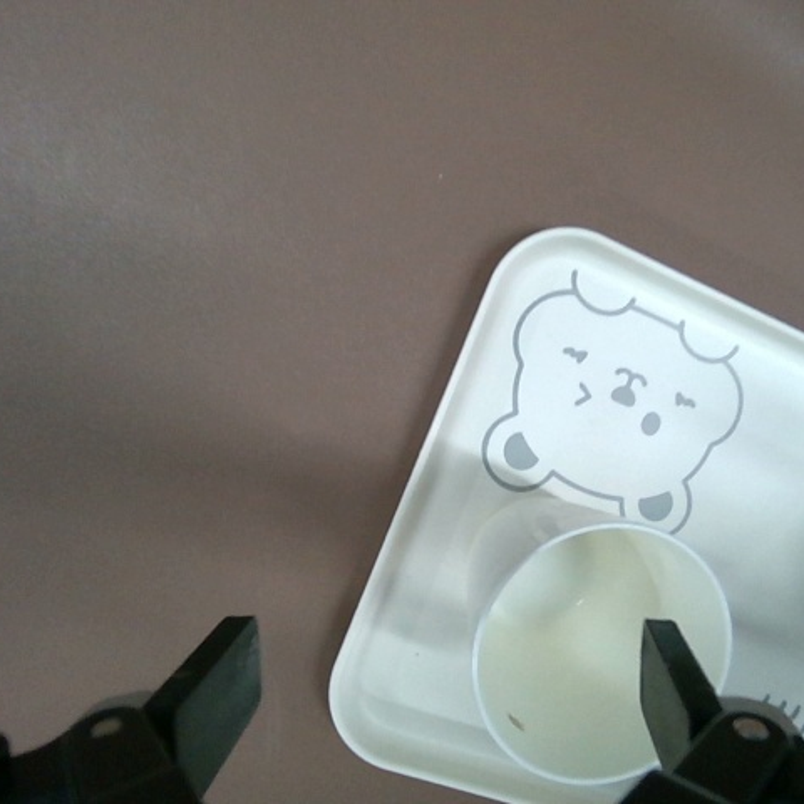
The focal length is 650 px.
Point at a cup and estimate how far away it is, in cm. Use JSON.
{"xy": [570, 578], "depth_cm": 25.6}
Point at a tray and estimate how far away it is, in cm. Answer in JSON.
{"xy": [617, 386], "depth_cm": 25.9}
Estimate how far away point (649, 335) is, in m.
0.260
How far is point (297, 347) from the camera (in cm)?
24.2
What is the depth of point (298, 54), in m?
0.235
